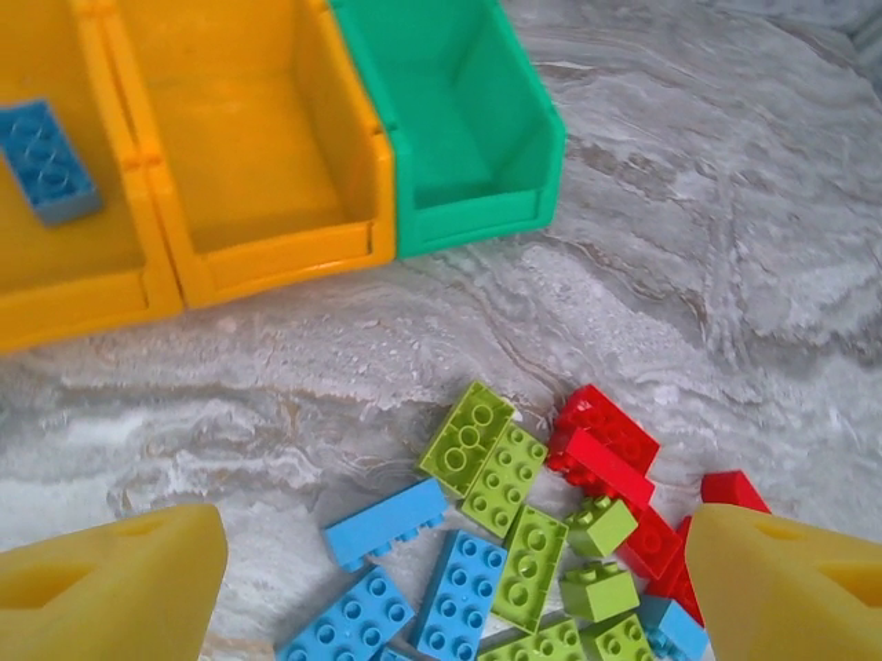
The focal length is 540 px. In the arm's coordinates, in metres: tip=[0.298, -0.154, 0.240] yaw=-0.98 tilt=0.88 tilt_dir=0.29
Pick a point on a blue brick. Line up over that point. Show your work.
Blue brick: at (365, 533)
Where the gripper would land: (316, 545)
Error right in the image ≈ 0.021 m
Error up in the image ≈ 0.005 m
Image right, in the arm's axes = (cos(yaw), sin(yaw)) = (cos(-0.98), sin(-0.98)) = (0.557, -0.830)
Image up, in the arm's axes = (-sin(yaw), cos(yaw)) = (0.830, 0.557)
Move = error right · image right + error up · image up = 0.021 · (0.557, -0.830) + 0.005 · (0.830, 0.557) = (0.016, -0.015) m
Goal = tip + move = (0.298, -0.154) + (0.016, -0.015) = (0.314, -0.169) m
Distance to move = √(0.016² + (-0.015)²) = 0.022 m
Lined up before the move (within 0.02 m)? 0.022 ≥ 0.02, so no
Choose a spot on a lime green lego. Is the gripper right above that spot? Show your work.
Lime green lego: at (538, 536)
Where the gripper would land: (316, 545)
Error right in the image ≈ 0.131 m
Error up in the image ≈ 0.005 m
Image right, in the arm's axes = (cos(yaw), sin(yaw)) = (cos(-0.98), sin(-0.98)) = (0.557, -0.830)
Image up, in the arm's axes = (-sin(yaw), cos(yaw)) = (0.830, 0.557)
Move = error right · image right + error up · image up = 0.131 · (0.557, -0.830) + 0.005 · (0.830, 0.557) = (0.077, -0.106) m
Goal = tip + move = (0.298, -0.154) + (0.077, -0.106) = (0.375, -0.260) m
Distance to move = √(0.077² + (-0.106)²) = 0.131 m
Lined up (within 0.02 m)? 0.131 ≥ 0.02, so no
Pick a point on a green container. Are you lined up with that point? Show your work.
Green container: at (470, 117)
Where the gripper would land: (316, 545)
Error right in the image ≈ 0.088 m
Error up in the image ≈ 0.306 m
Image right, in the arm's axes = (cos(yaw), sin(yaw)) = (cos(-0.98), sin(-0.98)) = (0.557, -0.830)
Image up, in the arm's axes = (-sin(yaw), cos(yaw)) = (0.830, 0.557)
Move = error right · image right + error up · image up = 0.088 · (0.557, -0.830) + 0.306 · (0.830, 0.557) = (0.303, 0.097) m
Goal = tip + move = (0.298, -0.154) + (0.303, 0.097) = (0.601, -0.057) m
Distance to move = √(0.303² + 0.097²) = 0.318 m
Lined up (within 0.02 m)? 0.318 ≥ 0.02, so no
